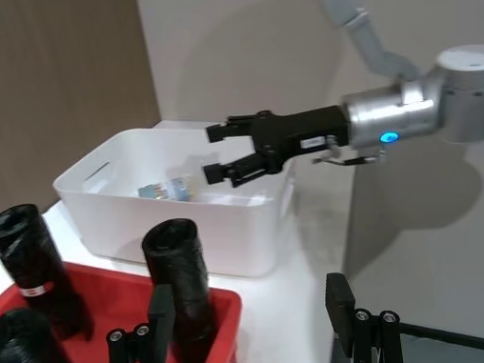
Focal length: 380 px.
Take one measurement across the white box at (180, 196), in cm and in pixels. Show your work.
Physical size ≈ 29.8 cm
Edge pixels: (56, 179), (285, 212)
Apparent size = √((285 - 56)² + (212 - 179)²) = 231 px
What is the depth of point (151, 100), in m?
0.924
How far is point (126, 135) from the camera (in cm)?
62.0
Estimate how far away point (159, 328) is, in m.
0.154
